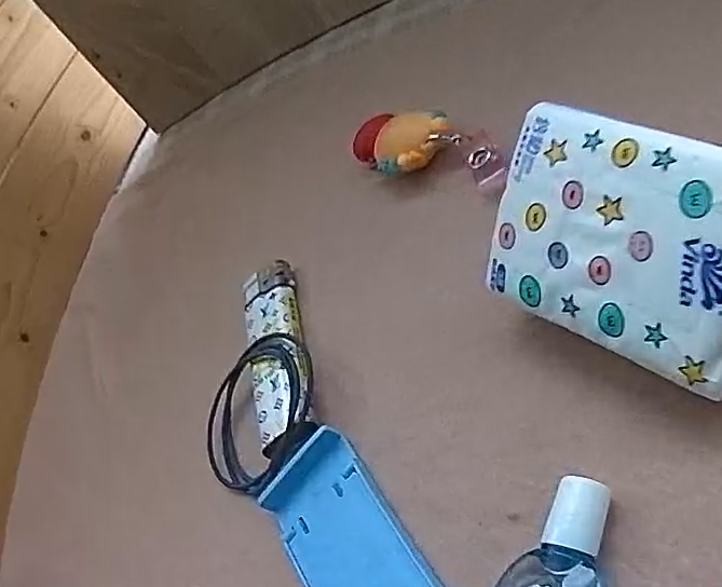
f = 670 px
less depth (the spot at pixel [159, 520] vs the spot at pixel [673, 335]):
the spot at pixel [673, 335]
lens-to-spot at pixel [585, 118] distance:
0.151 m
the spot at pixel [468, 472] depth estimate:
0.175 m
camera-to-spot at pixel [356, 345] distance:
0.228 m
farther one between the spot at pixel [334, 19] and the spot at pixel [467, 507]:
the spot at pixel [334, 19]
